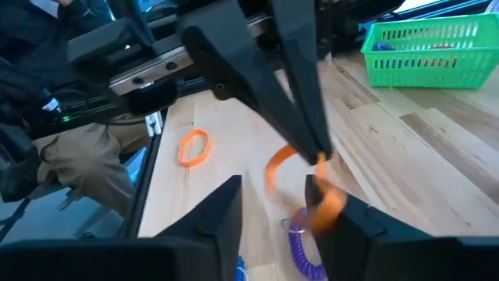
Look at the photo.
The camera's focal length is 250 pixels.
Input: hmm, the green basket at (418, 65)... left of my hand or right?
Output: right
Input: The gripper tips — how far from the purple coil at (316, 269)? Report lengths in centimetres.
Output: approx. 11.8 centimetres
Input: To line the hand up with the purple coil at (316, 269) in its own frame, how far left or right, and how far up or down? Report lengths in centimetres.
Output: right: 3.5 centimetres, down: 10.2 centimetres
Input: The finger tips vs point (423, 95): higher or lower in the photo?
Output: lower
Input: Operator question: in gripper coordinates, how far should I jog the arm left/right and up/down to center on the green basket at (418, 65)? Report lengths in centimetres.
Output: right: 19.6 centimetres, up: 3.2 centimetres
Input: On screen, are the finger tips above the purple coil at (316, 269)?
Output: yes
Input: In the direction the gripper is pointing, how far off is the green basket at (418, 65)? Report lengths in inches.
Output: approx. 9.2 inches
